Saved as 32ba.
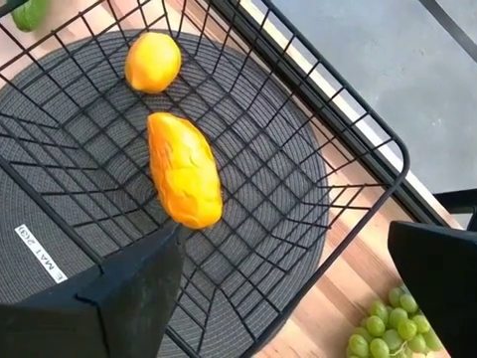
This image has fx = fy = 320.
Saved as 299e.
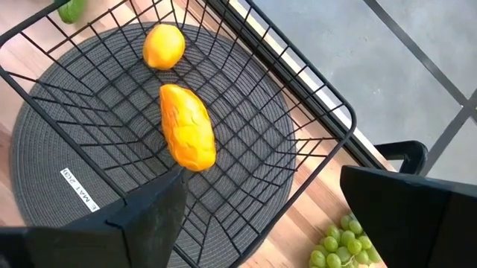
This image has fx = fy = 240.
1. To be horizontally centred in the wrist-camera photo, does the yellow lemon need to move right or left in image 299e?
right
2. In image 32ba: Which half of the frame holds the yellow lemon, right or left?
left
